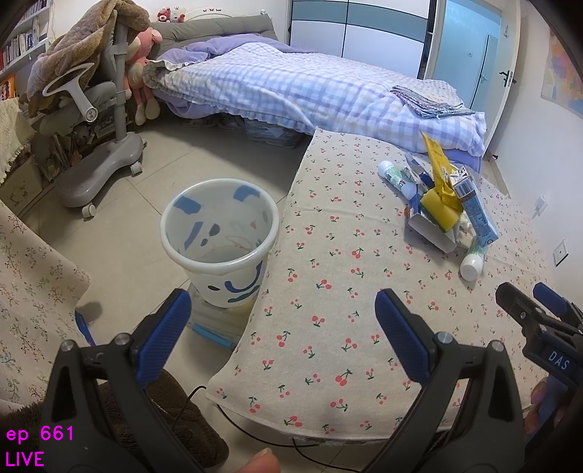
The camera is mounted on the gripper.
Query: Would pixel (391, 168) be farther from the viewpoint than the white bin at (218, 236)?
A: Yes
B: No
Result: B
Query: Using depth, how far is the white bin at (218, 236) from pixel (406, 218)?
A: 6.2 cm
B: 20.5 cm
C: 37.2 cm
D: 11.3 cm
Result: C
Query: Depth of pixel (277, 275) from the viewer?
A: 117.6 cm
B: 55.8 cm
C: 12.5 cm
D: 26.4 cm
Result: D
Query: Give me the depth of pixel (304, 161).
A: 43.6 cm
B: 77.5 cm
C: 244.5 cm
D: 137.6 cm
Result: A
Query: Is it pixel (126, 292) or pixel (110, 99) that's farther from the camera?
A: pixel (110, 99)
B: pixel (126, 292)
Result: A
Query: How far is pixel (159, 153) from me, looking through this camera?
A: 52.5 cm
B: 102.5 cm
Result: B
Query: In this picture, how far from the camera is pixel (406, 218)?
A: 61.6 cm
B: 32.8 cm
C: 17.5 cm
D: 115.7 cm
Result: B
